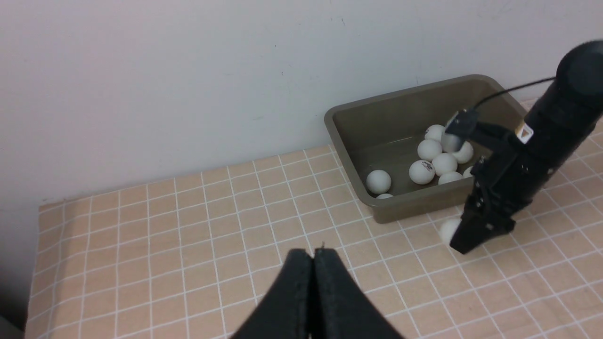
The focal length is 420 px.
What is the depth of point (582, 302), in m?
0.56
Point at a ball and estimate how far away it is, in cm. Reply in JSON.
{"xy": [421, 172], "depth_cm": 68.9}
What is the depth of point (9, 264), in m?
0.87
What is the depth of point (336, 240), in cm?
65.9
